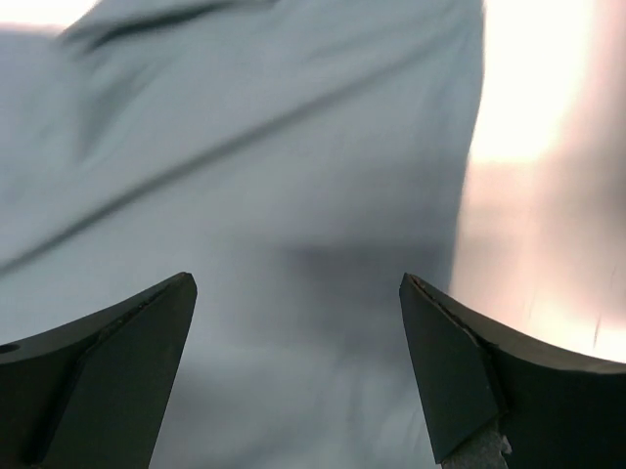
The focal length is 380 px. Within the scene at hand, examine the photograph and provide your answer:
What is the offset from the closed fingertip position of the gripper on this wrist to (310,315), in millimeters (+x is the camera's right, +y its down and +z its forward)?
(4, 33, 104)

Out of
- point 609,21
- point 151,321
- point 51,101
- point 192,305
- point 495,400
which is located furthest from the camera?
point 51,101

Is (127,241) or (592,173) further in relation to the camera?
(127,241)

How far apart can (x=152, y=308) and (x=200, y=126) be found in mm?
159

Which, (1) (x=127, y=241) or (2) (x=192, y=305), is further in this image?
(1) (x=127, y=241)

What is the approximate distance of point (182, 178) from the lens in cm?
24.7

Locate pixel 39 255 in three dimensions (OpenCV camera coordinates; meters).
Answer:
(-0.201, 0.011, 0.279)

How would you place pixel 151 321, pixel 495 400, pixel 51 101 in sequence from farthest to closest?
pixel 51 101 → pixel 151 321 → pixel 495 400

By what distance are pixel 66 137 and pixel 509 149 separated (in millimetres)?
279

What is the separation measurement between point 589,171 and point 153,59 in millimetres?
262

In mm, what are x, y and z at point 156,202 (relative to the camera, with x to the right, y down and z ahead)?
(-105, -25, 254)

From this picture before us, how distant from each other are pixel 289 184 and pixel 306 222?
0.026 meters

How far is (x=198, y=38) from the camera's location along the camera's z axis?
226 mm

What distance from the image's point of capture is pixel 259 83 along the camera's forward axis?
0.742 ft

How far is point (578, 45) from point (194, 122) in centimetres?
21.7

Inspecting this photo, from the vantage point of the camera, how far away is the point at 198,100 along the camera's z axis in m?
0.235

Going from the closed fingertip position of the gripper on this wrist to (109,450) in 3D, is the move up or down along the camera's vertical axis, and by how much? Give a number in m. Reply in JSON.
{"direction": "down", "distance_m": 0.033}

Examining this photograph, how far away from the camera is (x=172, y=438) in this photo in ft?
0.971

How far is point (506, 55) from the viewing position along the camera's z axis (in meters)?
0.202

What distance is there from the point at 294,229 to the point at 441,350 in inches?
5.92

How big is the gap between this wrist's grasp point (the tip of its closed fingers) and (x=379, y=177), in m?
0.105

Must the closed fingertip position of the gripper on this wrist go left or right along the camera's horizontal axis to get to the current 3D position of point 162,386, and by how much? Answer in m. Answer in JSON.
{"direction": "left", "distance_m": 0.040}

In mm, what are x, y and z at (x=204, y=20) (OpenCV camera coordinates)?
(-64, -130, 223)

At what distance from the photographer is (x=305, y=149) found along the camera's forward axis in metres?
0.230

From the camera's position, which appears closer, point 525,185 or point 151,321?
point 151,321

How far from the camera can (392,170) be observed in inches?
8.84

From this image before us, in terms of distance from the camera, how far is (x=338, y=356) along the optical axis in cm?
25.7
